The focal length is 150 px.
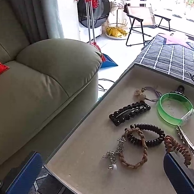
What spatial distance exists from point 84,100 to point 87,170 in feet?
1.354

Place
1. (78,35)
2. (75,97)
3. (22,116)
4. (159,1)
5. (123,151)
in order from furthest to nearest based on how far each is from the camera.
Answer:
(159,1), (78,35), (75,97), (22,116), (123,151)

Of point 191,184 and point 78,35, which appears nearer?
point 191,184

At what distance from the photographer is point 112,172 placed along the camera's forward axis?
18.8 centimetres

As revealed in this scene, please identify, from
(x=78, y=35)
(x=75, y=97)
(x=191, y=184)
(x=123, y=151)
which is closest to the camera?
(x=191, y=184)

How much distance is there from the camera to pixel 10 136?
39.3 centimetres

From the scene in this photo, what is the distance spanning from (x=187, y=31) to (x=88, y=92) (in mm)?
2034

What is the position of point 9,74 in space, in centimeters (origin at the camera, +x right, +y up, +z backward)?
(-39.0, 10.6, -56.8)

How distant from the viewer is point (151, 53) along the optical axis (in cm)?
44.8

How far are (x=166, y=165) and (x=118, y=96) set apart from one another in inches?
8.20

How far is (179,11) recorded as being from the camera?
1.632m

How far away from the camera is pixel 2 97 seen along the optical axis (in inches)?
18.43

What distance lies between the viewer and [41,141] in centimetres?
48.8

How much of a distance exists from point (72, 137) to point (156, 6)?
90.59 inches

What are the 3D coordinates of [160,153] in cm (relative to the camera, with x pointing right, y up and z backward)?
(9.8, -8.7, -20.1)

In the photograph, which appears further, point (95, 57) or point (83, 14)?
point (83, 14)

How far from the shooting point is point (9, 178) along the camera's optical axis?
0.066 meters

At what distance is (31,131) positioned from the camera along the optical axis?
0.442 m

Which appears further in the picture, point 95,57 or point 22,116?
point 95,57

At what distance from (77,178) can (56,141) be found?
1.249ft

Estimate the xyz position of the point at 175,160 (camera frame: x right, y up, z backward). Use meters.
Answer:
(0.056, -0.044, -0.086)

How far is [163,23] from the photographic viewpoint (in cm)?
160.7

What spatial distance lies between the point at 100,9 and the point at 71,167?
185.0 cm
